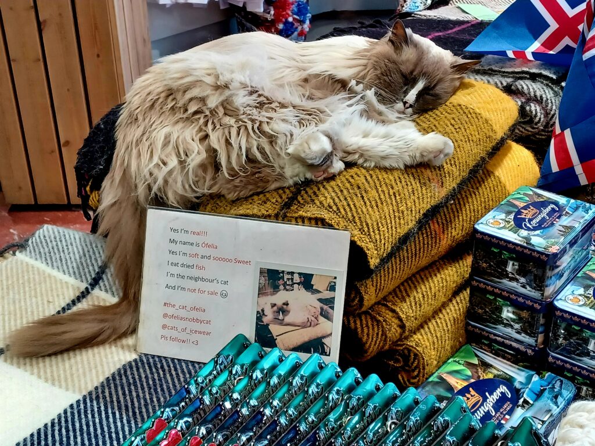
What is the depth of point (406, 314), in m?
1.131
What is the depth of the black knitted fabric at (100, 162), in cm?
142.6
